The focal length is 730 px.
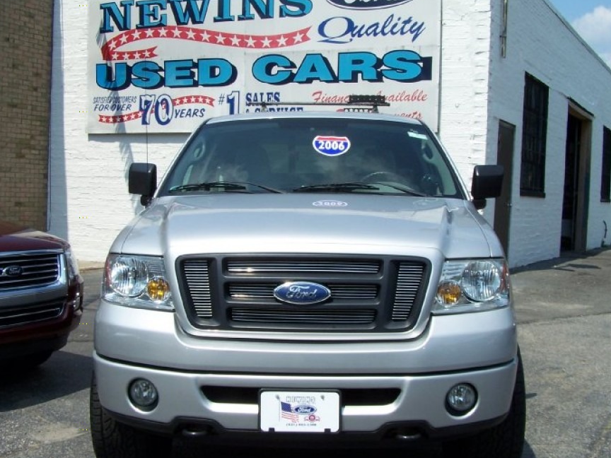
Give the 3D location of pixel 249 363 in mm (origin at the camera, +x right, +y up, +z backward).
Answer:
(-219, -532, -2865)

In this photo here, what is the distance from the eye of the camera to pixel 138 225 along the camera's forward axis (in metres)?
3.48

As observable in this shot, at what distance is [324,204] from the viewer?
11.8ft

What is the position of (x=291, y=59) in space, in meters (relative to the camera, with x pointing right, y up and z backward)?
(-0.23, 2.87, -12.40)

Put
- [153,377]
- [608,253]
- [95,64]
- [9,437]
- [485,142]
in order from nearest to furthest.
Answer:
1. [153,377]
2. [9,437]
3. [485,142]
4. [95,64]
5. [608,253]

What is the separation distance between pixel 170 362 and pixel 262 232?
2.16ft

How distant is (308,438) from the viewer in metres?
2.86

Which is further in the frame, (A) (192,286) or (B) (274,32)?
(B) (274,32)

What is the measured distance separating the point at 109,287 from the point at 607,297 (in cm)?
883

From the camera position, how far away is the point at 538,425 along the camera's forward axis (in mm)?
4605

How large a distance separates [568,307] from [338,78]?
5267mm

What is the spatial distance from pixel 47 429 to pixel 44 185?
10522 millimetres

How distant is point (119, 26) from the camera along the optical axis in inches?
535

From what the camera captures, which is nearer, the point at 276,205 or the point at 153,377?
the point at 153,377

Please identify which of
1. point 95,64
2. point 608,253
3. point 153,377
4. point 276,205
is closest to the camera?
point 153,377

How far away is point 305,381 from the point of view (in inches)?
112

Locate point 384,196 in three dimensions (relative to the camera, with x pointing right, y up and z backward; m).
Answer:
(0.43, 0.18, -3.99)

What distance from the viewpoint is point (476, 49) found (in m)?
11.4

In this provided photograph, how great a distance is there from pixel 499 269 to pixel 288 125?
6.44ft

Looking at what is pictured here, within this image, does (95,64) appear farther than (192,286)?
Yes

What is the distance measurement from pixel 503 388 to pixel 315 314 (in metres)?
0.85

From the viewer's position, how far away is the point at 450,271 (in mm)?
3073

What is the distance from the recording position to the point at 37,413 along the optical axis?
4.68m
